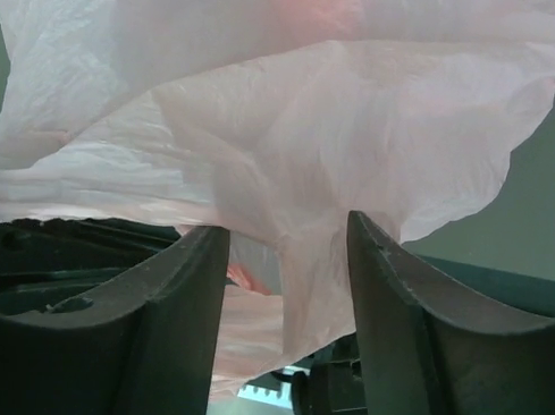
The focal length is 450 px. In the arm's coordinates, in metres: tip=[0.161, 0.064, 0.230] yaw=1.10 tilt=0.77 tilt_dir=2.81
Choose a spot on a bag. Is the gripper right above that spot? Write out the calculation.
Bag: at (203, 111)
Going straight down, the gripper lands at: (292, 209)
Error right in the image ≈ -0.034 m
Error up in the image ≈ 0.036 m
Image right, in the arm's axes = (cos(yaw), sin(yaw)) = (cos(1.10), sin(1.10)) = (0.454, 0.891)
Image up, in the arm's axes = (-sin(yaw), cos(yaw)) = (-0.891, 0.454)
Move = error right · image right + error up · image up = -0.034 · (0.454, 0.891) + 0.036 · (-0.891, 0.454) = (-0.048, -0.014) m
Target = tip + move = (0.161, 0.064) + (-0.048, -0.014) = (0.113, 0.050) m
Length of the move = √((-0.048)² + (-0.014)²) = 0.050 m
Lined up (within 0.02 m)? 0.050 ≥ 0.02, so no
